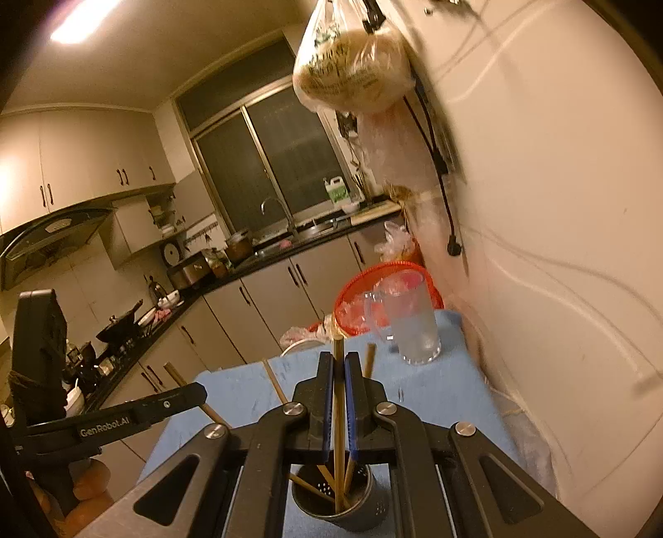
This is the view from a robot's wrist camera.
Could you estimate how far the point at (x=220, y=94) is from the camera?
approx. 1.529 meters
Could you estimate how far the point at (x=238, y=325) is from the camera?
approx. 1.722 meters
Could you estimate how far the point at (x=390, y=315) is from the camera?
approx. 0.405 meters
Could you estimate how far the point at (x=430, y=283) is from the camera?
approx. 0.738 meters
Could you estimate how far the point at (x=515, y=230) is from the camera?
approx. 0.291 meters
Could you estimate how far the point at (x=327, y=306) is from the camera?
approx. 1.604 meters
